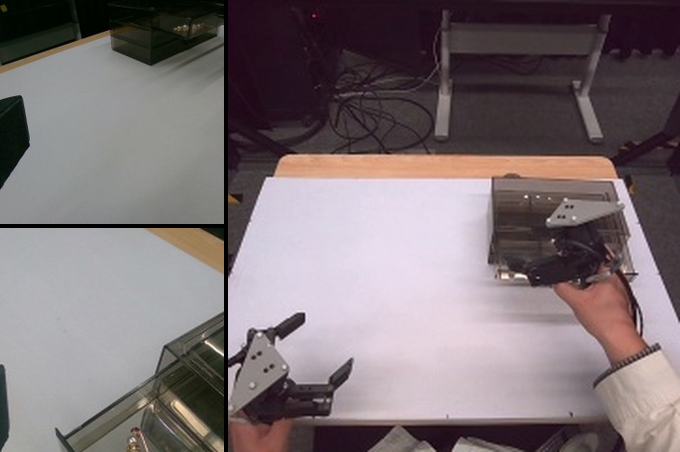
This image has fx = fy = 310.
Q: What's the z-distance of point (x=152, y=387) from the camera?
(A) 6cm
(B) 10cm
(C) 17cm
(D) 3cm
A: (C) 17cm
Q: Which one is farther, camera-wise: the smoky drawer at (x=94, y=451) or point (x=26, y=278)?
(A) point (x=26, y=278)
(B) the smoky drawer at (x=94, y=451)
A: (A) point (x=26, y=278)
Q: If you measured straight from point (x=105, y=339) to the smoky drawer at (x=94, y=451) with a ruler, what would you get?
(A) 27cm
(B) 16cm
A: (B) 16cm
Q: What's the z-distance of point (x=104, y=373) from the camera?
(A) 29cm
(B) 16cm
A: (A) 29cm
